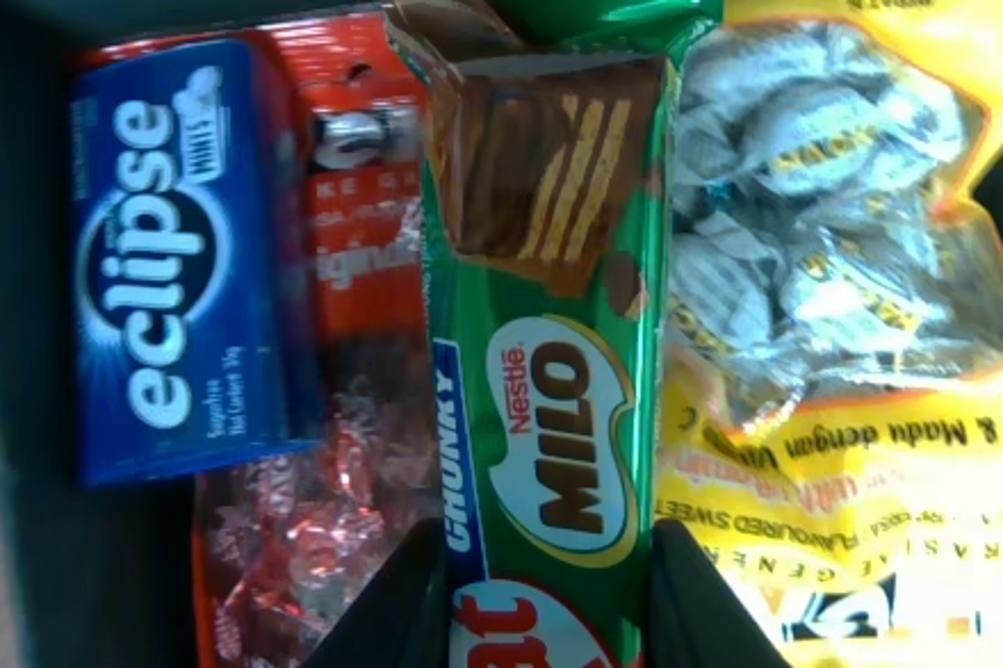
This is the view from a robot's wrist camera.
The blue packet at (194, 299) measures 4 cm across.
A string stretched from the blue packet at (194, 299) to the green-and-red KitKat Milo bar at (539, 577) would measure 8 cm.
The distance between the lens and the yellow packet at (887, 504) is 13 cm.
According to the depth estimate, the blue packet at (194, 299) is 13 cm from the camera.
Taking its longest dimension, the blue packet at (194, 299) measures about 8 cm.
